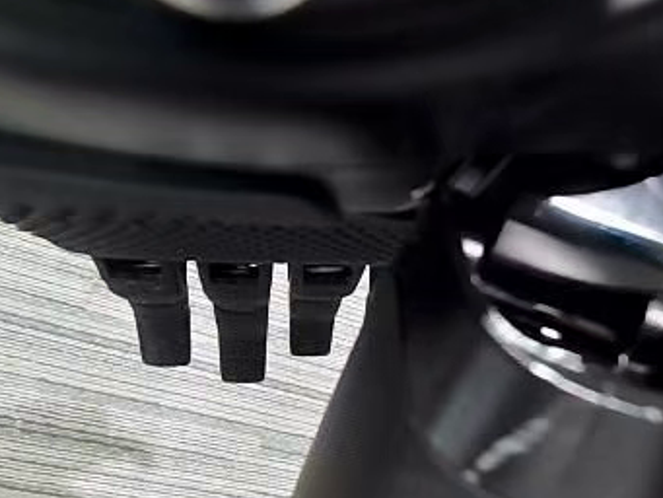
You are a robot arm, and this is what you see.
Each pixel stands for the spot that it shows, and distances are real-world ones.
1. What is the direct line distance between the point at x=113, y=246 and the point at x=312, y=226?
about 3.1 centimeters
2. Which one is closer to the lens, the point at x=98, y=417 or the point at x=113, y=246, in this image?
the point at x=113, y=246
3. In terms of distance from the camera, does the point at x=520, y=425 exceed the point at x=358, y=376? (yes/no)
no
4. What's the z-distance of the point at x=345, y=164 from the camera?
about 6.3 centimeters
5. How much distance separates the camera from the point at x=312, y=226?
about 7.5 centimeters
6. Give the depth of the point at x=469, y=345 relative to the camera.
about 6.5 centimeters
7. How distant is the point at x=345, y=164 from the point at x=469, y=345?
about 2.4 centimeters
